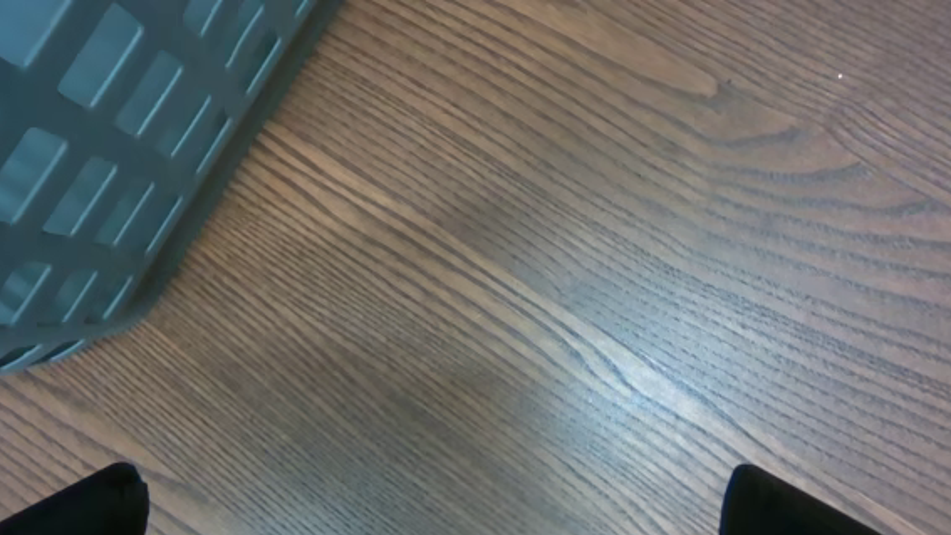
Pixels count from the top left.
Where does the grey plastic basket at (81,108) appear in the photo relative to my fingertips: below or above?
Above
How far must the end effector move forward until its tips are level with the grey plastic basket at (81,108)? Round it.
8 cm
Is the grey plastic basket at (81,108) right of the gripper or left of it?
Left
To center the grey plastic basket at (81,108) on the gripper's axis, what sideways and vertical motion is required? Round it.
Left 9 cm, up 6 cm
